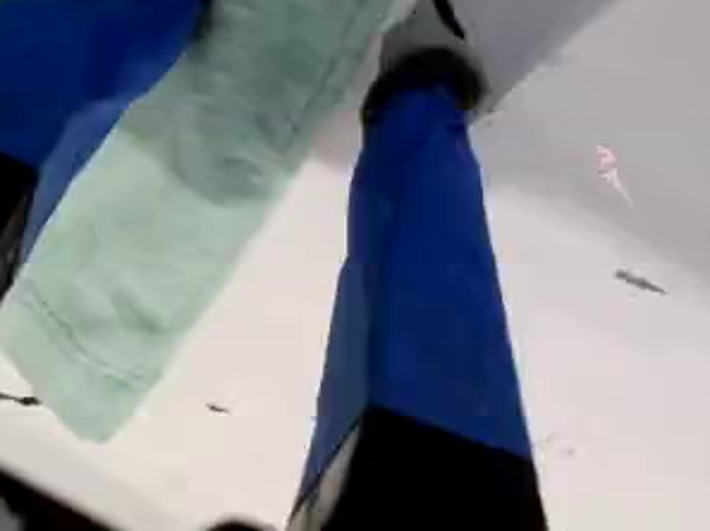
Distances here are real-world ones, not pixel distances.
distance point column 409, row 34 to point column 637, row 312: 0.050m
point column 297, row 204 z distance from camera: 0.175m
distance between point column 622, row 204 and point column 677, row 525: 0.063m
depth at point column 677, row 525: 0.186m
distance camera to point column 615, row 273: 0.157m
